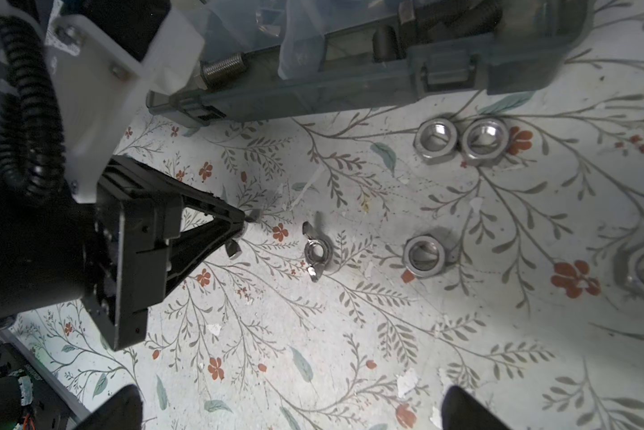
Would rotating the camera to the left push the silver bolt located at (224, 67) further from the centre of view? Answer: no
In a list sorted by increasing x-coordinate, would an object exactly at the image centre come after or before the silver bolt located at (224, 67)? Answer: after
If a loop walks image rows from top to bottom, which of the wing nut located at (315, 249) or the silver bolt located at (224, 67) does it hit first? Answer: the silver bolt
